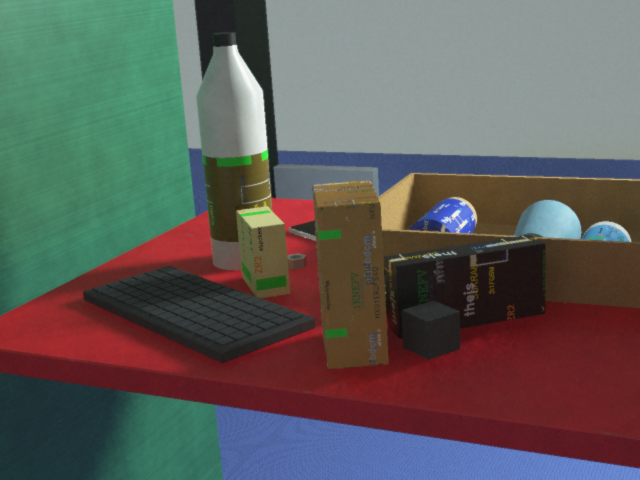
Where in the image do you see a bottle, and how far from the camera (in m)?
(231,147), 1.286 m

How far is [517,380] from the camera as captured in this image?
948 millimetres

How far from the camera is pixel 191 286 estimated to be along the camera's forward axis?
1229 mm

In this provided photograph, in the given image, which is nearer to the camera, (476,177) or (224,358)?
(224,358)

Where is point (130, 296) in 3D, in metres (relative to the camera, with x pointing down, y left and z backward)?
(0.069, 0.231, -1.207)

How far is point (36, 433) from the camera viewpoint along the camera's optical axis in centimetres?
144.0

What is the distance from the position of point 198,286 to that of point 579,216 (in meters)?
0.56

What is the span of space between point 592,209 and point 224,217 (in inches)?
20.34

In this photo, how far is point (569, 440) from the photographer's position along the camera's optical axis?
33.65 inches

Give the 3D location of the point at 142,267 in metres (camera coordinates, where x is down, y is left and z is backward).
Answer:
(0.038, 0.247, -1.374)

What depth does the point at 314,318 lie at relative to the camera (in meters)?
1.11

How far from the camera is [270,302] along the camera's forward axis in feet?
3.81

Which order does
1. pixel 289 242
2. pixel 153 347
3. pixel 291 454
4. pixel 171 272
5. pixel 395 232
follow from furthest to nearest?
pixel 291 454 → pixel 289 242 → pixel 171 272 → pixel 395 232 → pixel 153 347

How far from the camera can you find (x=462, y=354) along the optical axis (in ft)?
3.33

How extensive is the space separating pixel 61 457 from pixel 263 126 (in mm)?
604

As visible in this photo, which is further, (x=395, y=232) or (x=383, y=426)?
(x=395, y=232)

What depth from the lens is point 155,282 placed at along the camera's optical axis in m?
1.25

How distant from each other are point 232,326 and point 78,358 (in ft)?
0.56
